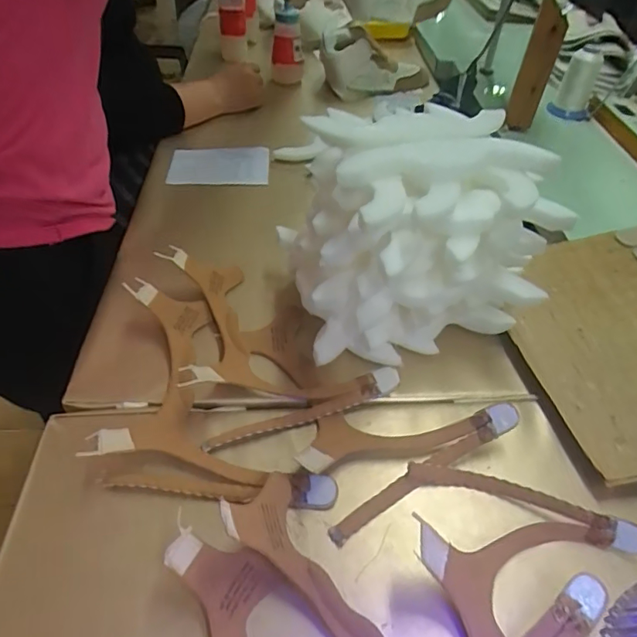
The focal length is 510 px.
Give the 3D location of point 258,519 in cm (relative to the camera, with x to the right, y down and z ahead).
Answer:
(-4.3, 14.5, 36.6)

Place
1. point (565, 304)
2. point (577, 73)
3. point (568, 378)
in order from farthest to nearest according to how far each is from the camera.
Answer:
point (577, 73)
point (565, 304)
point (568, 378)

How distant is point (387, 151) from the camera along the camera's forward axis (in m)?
0.466

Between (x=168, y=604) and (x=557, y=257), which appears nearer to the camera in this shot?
(x=168, y=604)

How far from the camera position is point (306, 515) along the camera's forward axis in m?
0.403

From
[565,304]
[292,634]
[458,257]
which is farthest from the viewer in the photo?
[565,304]

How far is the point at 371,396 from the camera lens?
47.9 cm

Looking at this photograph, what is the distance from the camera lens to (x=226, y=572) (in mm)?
359

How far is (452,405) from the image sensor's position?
0.492 m

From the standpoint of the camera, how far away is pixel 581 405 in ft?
1.524

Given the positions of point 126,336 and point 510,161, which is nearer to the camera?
point 510,161

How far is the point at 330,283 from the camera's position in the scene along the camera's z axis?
47.2 cm

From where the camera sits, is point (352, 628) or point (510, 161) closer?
point (352, 628)

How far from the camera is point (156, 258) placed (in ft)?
1.812

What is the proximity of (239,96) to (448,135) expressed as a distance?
0.562 metres

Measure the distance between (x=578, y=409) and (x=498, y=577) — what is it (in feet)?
0.569

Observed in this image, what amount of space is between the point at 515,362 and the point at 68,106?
50.4 centimetres

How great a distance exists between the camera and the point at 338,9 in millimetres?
1104

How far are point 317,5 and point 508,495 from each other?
1.026 m

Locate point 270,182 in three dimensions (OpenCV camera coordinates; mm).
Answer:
(-74, -208, 782)

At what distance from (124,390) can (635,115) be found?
872mm

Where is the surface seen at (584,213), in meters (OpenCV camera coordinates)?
(0.448, -0.176, 0.858)

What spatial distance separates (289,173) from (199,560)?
584 millimetres
